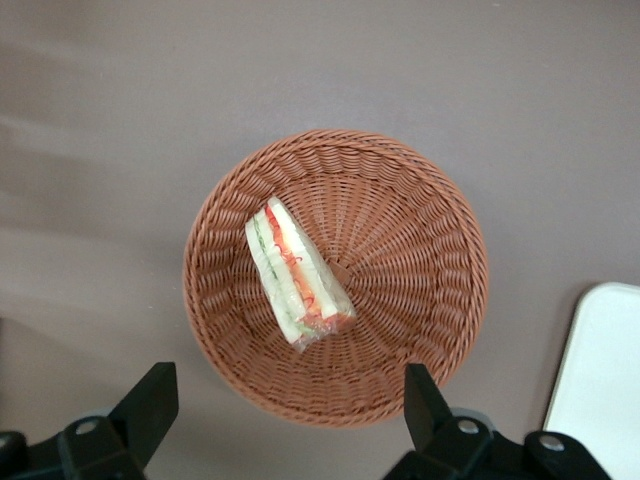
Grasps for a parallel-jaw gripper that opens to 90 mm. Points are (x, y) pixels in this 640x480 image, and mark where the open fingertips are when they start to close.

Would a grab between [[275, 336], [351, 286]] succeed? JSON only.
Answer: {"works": true}

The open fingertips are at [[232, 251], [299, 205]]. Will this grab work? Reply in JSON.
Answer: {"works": false, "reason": "slips"}

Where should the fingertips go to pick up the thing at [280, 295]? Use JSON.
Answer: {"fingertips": [[262, 317], [336, 263]]}

